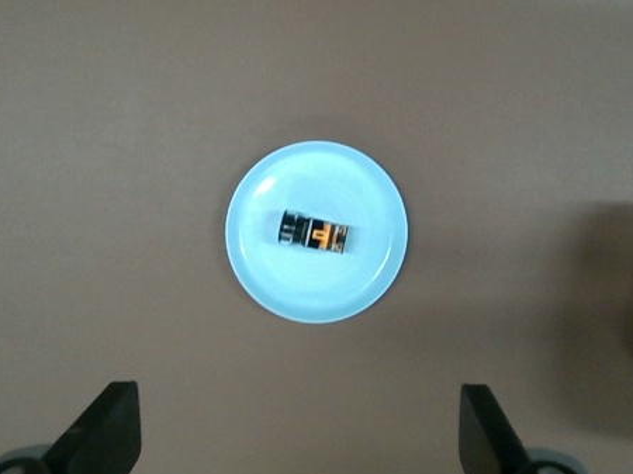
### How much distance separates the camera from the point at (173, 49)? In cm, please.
56.3 cm

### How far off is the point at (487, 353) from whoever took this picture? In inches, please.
23.2 in

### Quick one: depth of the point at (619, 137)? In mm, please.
576 mm

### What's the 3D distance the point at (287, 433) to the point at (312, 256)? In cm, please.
19.1 cm

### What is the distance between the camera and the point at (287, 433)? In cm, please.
59.2 cm

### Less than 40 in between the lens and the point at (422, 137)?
yes

